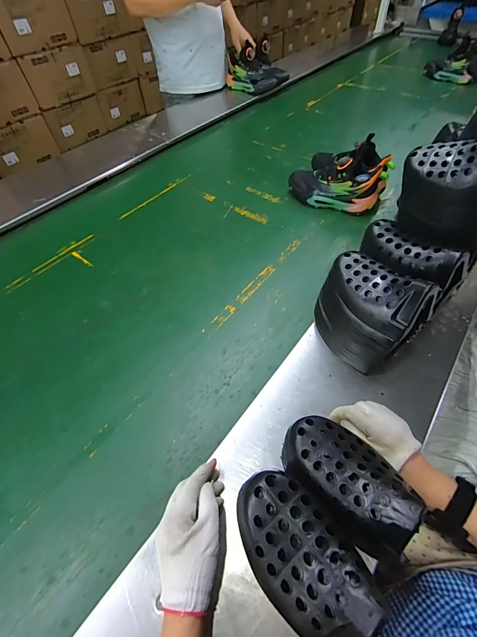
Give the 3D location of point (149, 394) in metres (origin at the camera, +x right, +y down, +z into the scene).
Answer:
(-0.153, 0.128, 0.533)

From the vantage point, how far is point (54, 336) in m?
0.62

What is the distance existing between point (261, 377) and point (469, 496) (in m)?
0.31

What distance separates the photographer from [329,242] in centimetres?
75.1

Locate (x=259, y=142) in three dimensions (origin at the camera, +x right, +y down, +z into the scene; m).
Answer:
(0.075, -0.644, 1.071)

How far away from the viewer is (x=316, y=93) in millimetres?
1390

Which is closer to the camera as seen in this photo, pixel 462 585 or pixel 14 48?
pixel 462 585

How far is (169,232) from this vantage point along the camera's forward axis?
2.635 ft

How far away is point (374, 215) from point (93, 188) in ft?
2.75

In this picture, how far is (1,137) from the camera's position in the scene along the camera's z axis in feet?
6.80

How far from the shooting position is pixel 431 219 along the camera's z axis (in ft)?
1.52

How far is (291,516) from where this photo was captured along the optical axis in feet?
0.97

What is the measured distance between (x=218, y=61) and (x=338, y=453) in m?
1.53

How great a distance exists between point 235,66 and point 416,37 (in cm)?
148.8

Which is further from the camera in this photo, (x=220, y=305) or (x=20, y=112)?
(x=20, y=112)

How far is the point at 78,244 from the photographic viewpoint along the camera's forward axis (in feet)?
2.56

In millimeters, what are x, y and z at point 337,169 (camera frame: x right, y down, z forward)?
(253, -387, 756)

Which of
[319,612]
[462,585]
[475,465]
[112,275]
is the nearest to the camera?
[319,612]

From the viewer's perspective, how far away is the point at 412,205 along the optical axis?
0.47m

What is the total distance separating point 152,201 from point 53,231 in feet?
0.89

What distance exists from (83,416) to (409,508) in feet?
1.56

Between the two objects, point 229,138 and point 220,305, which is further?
point 229,138

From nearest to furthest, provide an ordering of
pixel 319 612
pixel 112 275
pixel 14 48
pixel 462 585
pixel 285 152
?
pixel 319 612 → pixel 462 585 → pixel 112 275 → pixel 285 152 → pixel 14 48
